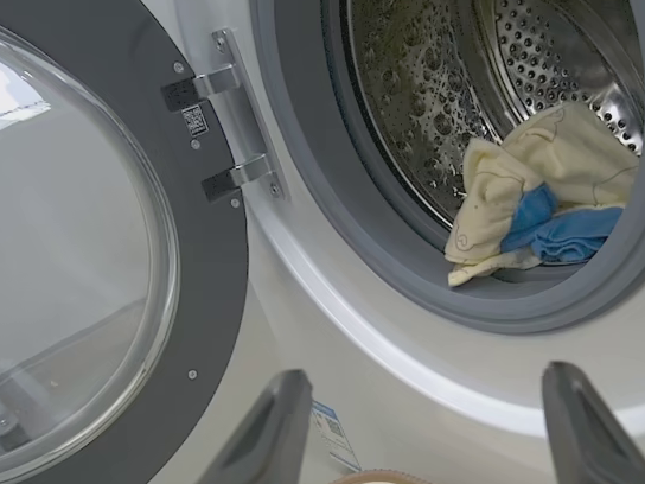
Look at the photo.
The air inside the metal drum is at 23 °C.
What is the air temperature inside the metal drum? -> 23 °C
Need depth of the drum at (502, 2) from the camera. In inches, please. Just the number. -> 24.1
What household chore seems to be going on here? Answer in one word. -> Laundry
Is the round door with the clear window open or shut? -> Open
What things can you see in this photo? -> A washing machine with its door and metal drum, cream and blue cloths, and two gripper fingers.
